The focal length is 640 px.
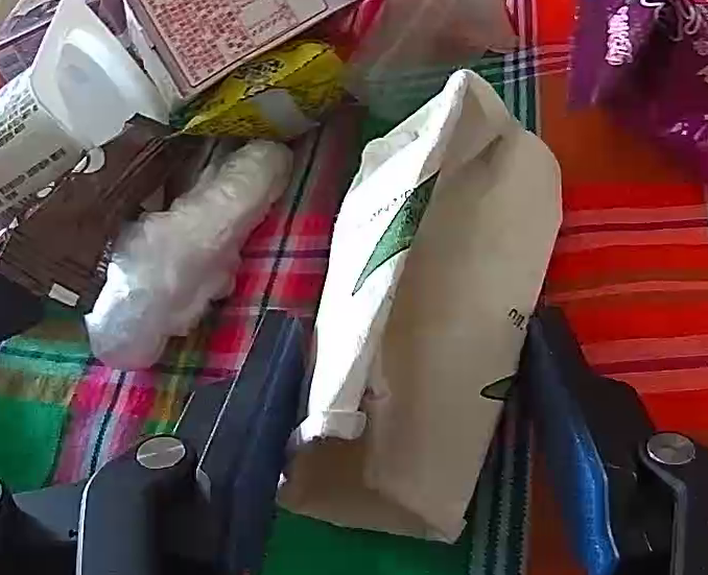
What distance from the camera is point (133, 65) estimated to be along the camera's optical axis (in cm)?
17.5

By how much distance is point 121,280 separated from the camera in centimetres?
14.7

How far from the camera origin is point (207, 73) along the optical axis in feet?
0.547

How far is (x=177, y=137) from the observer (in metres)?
0.176

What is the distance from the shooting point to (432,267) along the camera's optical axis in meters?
0.116

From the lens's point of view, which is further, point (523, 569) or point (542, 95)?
point (542, 95)

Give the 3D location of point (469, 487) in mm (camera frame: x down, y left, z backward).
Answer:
(36, -20, -110)

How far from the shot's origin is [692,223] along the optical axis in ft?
0.435

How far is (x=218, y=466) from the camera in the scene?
8.4cm

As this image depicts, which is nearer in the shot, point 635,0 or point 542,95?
point 635,0

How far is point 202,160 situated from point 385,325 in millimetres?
95

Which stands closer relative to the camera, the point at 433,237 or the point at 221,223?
the point at 433,237

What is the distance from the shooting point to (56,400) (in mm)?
165

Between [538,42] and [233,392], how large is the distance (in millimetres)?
143

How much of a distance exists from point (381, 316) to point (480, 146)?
42mm

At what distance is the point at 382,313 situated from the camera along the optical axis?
4.06 inches

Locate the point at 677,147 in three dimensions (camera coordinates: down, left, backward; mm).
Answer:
(-31, -76, -135)

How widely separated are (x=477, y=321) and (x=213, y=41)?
0.108 meters

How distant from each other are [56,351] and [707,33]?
0.189 m

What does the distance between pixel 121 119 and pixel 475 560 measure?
15.3 cm

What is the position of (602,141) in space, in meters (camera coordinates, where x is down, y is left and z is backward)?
(-0.036, -0.064, -0.154)
